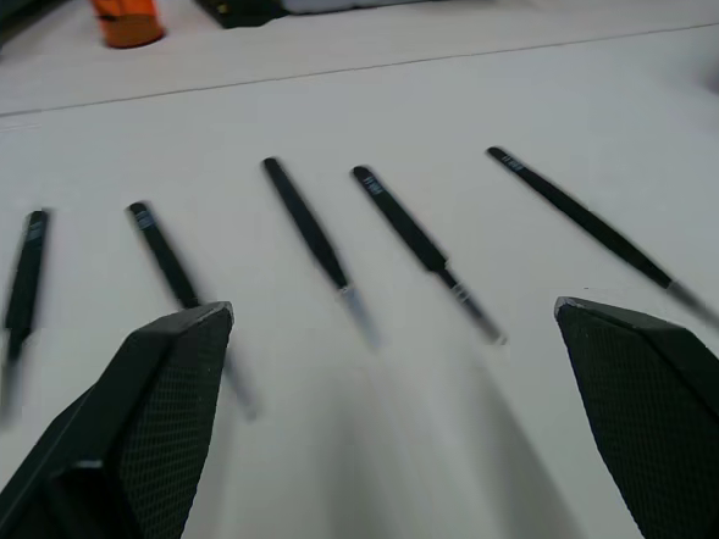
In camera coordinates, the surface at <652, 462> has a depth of 71 mm.
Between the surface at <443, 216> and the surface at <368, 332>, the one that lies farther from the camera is the surface at <443, 216>.
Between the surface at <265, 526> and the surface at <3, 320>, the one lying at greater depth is the surface at <3, 320>.
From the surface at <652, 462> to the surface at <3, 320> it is 184 mm.
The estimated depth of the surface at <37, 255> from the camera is 178 mm.
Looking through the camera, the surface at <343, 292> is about 162 mm away.
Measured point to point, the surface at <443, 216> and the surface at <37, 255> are 156 mm apart.
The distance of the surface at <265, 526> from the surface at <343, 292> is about 76 mm.
